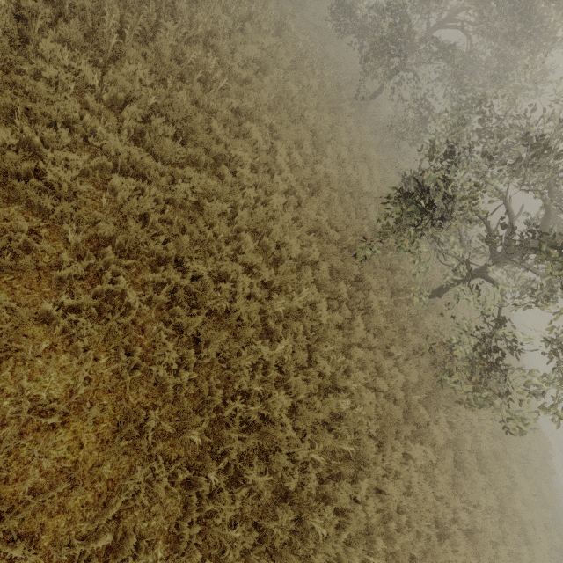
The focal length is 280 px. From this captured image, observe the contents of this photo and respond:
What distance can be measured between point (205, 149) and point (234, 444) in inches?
256

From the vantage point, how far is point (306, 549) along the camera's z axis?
479 centimetres

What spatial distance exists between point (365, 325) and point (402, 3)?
15.7 meters

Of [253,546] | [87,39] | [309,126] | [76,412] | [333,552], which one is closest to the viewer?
[76,412]

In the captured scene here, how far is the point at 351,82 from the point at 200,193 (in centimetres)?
1530

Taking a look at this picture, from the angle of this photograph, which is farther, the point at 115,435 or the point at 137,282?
the point at 137,282

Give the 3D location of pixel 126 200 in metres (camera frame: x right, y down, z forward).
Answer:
(-2.77, -1.45, 5.02)

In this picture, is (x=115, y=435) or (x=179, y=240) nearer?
(x=115, y=435)

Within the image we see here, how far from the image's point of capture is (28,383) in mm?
3439

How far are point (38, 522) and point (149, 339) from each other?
241 cm

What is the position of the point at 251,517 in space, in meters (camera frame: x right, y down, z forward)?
(-0.51, 3.99, 4.75)

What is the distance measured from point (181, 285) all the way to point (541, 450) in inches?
768

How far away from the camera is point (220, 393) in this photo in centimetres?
488

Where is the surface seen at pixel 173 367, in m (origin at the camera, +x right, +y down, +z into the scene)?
(-1.65, 1.31, 4.31)

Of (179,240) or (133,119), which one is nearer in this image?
(179,240)

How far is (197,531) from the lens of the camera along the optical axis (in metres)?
4.02

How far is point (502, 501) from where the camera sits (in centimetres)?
978

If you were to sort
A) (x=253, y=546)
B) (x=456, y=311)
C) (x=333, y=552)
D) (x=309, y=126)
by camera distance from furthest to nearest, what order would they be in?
1. (x=456, y=311)
2. (x=309, y=126)
3. (x=333, y=552)
4. (x=253, y=546)

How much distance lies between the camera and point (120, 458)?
3951 millimetres

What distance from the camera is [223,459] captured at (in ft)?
15.1

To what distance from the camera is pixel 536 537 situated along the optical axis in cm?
1048

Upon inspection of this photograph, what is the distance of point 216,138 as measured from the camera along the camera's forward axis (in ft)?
25.2

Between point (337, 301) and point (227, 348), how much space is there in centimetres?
455
